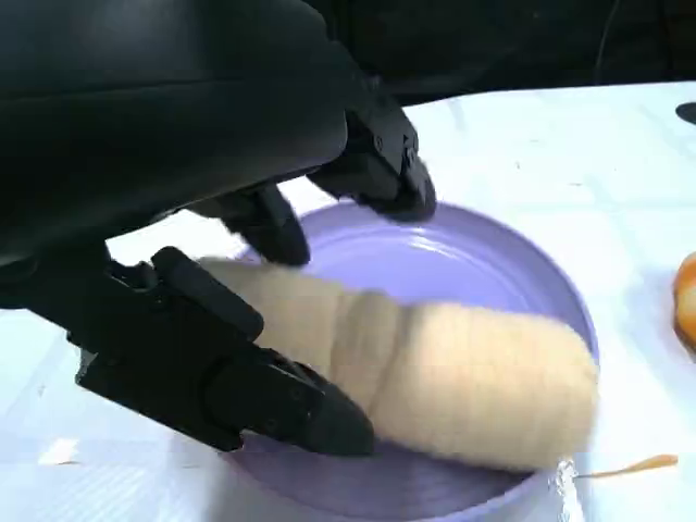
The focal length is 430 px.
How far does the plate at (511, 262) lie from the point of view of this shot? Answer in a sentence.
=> From the viewpoint of this photo, the plate at (511, 262) is 25.4 centimeters away.
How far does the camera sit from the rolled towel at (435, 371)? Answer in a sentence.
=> Relative to the camera, the rolled towel at (435, 371) sits at a depth of 14.5 centimeters.
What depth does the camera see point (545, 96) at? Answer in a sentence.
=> Looking through the camera, point (545, 96) is about 43.2 centimeters away.
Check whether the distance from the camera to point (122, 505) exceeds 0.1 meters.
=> yep
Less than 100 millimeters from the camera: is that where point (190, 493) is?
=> nope
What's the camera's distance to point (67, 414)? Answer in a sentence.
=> Point (67, 414) lies at roughly 22.0 centimeters from the camera.
